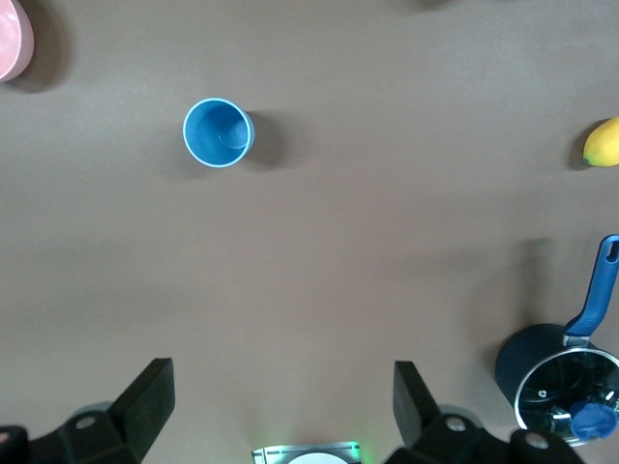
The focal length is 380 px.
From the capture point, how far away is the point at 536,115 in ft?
1.73

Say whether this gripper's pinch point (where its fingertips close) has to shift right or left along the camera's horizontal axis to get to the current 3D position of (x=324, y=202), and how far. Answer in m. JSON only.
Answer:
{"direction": "right", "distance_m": 0.030}

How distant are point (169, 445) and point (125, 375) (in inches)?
6.37

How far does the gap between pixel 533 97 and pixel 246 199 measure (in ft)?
1.43

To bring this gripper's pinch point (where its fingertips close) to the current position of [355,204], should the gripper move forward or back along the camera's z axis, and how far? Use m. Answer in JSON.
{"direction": "forward", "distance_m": 0.400}

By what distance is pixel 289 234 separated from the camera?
576mm

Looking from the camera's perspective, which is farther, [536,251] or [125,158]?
[536,251]

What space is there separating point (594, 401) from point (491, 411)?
17.3cm

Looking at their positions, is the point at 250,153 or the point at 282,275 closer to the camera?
the point at 250,153

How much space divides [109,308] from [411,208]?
0.51m

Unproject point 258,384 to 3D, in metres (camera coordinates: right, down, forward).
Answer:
(-0.093, 0.262, 0.649)

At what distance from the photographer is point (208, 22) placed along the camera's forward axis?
499 millimetres

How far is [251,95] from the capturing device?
523 millimetres

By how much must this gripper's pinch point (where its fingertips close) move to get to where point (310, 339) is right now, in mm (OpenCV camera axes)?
(9, 118, 461)

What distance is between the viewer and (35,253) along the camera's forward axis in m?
0.59

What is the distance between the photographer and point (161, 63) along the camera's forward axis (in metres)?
0.51

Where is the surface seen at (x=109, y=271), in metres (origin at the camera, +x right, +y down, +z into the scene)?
(-0.323, 0.060, 0.594)

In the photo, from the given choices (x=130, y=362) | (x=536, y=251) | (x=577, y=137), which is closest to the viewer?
(x=577, y=137)

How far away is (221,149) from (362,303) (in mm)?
322

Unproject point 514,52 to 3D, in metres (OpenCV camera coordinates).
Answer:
(0.276, -0.247, 0.506)

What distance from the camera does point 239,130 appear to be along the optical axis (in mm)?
534

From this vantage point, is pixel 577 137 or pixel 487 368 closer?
pixel 577 137

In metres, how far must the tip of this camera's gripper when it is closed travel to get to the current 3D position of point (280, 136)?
0.42

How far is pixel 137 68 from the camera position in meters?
0.52

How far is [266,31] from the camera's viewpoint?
19.74 inches

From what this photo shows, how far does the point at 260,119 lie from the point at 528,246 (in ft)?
1.48

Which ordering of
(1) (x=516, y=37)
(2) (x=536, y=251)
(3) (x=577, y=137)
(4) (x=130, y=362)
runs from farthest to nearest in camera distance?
(4) (x=130, y=362) → (2) (x=536, y=251) → (3) (x=577, y=137) → (1) (x=516, y=37)
